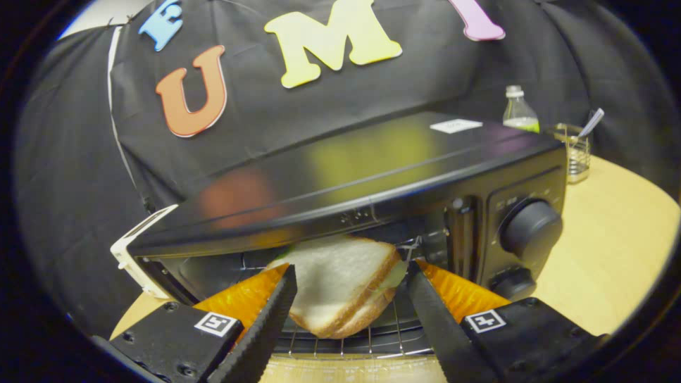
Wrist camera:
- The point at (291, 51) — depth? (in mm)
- ~524 mm
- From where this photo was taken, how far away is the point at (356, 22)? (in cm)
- ~48.5 cm
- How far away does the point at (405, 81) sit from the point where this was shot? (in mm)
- ~519 mm
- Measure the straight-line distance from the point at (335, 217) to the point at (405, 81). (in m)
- ~0.570 m
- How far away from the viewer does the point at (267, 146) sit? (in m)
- ~0.601 m
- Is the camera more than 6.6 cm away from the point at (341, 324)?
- yes
